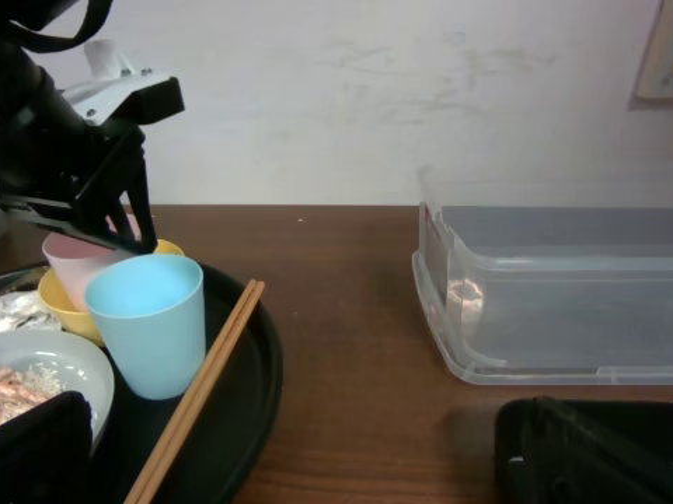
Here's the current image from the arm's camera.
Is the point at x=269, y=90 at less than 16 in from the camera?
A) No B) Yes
A
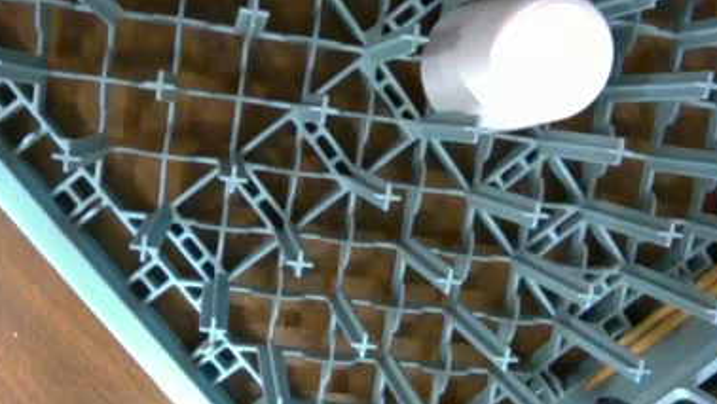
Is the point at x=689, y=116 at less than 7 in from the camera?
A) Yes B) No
B
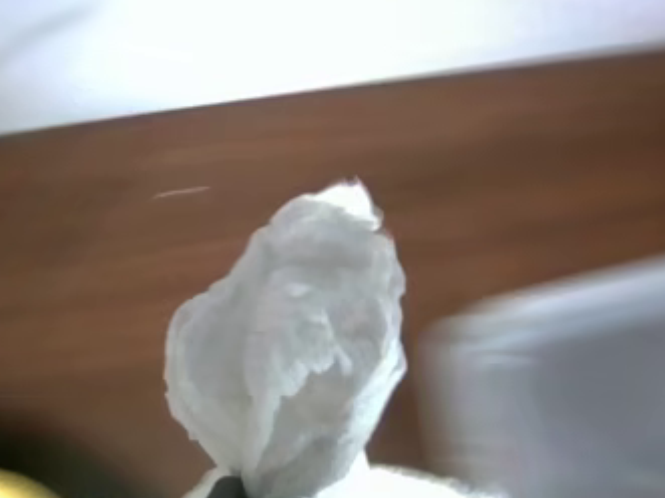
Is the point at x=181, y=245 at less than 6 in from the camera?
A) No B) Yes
A
